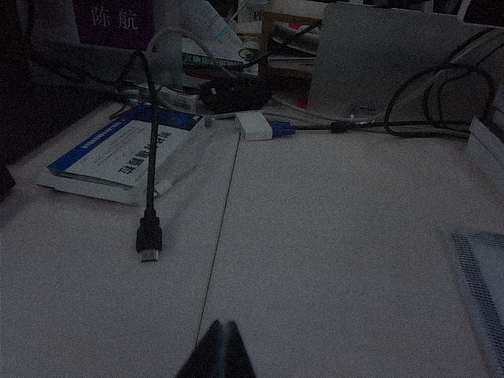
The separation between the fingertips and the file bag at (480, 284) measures 28.6 centimetres.
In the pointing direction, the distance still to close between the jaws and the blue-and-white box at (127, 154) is 28.1 centimetres.
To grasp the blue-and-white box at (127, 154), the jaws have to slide left.
